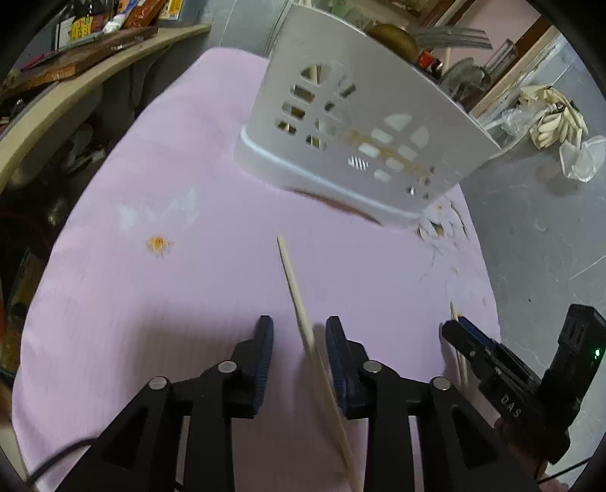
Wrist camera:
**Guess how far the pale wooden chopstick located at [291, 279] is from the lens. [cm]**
14.3 cm.

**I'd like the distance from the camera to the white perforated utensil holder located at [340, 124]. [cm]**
11.9 cm.

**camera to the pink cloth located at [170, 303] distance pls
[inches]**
4.3 in.

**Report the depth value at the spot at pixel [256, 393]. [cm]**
6.5 cm.

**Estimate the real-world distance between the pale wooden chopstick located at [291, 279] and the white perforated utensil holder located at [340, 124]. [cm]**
10.0 cm.

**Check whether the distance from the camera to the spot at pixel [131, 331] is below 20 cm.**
Yes.

